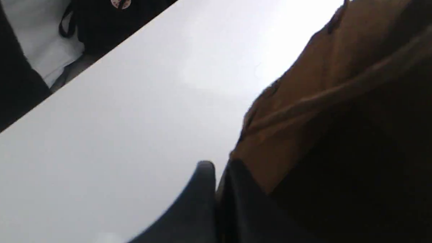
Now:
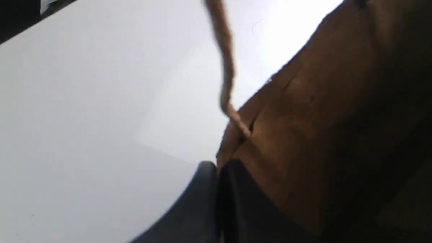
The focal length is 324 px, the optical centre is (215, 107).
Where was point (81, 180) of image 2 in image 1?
[104, 241]
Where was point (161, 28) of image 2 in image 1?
[169, 82]
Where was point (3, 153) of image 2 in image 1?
[29, 221]
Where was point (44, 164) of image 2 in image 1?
[69, 227]
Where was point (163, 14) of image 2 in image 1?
[170, 68]
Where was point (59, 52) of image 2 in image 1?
[76, 116]
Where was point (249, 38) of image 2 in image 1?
[253, 80]
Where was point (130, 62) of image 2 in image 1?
[143, 117]
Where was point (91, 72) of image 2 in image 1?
[107, 132]
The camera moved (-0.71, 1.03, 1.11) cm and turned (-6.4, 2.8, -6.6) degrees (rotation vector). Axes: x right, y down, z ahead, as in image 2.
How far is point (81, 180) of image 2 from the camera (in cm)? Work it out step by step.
Match in image 1: (104, 241)
Lens distortion: small
Corrected for the turn = (104, 241) rotated by (6.4, -2.8, 6.6) degrees = (78, 188)
Shift in y = 188 − 180 = 8 px, too small to triangulate
Estimated depth ≈ 32.6 cm
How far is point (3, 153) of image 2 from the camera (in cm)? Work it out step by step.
Match in image 1: (29, 221)
Lens distortion: small
Corrected for the turn = (29, 221) rotated by (6.4, -2.8, 6.6) degrees = (3, 162)
Shift in y = 162 − 153 = 9 px, too small to triangulate
Estimated depth ≈ 32.3 cm
